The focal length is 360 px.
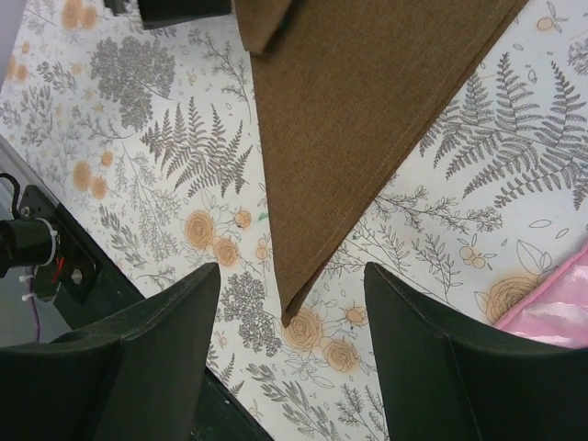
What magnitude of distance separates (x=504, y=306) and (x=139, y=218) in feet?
1.231

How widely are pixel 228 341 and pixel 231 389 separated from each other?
0.048 metres

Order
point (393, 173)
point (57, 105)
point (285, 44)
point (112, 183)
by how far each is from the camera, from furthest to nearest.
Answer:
point (57, 105)
point (112, 183)
point (285, 44)
point (393, 173)

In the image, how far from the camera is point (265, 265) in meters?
0.340

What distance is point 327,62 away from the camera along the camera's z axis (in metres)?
0.304

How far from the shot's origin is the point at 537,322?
22.7cm

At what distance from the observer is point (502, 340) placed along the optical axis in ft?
0.233

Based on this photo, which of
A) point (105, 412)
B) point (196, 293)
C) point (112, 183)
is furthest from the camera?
point (112, 183)

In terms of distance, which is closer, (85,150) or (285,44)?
(285,44)

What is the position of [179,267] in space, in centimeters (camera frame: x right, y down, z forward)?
(-12.5, 4.7, 39.2)

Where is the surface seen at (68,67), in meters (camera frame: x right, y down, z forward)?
(-0.306, -0.213, 0.483)

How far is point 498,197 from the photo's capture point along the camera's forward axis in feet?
0.817

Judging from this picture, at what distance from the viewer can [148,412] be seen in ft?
0.257

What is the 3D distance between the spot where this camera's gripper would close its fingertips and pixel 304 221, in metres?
0.167

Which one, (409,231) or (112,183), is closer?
(409,231)

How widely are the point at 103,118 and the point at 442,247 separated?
1.383 feet

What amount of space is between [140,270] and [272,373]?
7.85 inches

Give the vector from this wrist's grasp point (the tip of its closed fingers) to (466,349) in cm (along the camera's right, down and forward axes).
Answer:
(3.1, 0.3, -8.7)

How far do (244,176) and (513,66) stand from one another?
0.232 metres

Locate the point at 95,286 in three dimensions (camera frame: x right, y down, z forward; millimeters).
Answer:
(-259, 80, 466)

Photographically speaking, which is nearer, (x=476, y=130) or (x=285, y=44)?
(x=476, y=130)

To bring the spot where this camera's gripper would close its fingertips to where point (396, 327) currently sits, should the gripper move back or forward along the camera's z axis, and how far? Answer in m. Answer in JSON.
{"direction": "back", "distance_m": 0.047}

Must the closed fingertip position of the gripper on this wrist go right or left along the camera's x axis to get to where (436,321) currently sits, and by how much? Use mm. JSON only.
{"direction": "right", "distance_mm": 35}

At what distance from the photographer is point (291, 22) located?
31.9 cm

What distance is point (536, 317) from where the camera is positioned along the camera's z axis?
0.228 metres

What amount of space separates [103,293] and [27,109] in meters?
0.312

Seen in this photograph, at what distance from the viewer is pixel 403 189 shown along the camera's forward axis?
0.279 m
